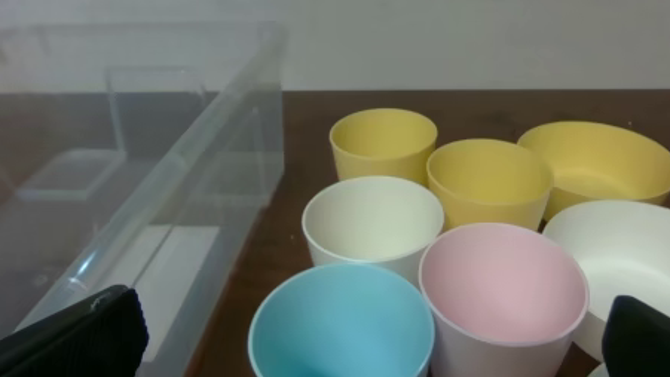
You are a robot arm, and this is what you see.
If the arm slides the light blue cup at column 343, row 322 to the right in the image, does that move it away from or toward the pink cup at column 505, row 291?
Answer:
toward
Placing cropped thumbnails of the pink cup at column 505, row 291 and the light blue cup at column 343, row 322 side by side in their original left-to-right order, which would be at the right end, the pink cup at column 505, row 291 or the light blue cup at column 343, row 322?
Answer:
the pink cup
